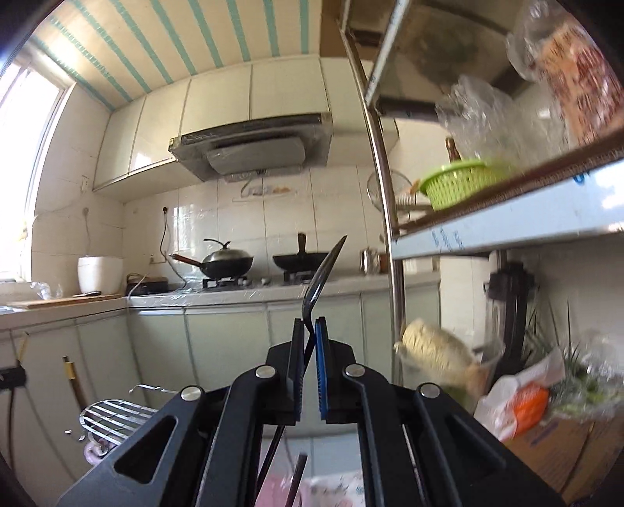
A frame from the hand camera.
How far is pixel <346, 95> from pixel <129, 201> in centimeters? 186.6
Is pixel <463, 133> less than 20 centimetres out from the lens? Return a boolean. false
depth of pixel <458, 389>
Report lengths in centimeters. 36.4
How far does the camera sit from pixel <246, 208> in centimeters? 158.8
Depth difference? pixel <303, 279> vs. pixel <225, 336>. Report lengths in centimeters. 30.0
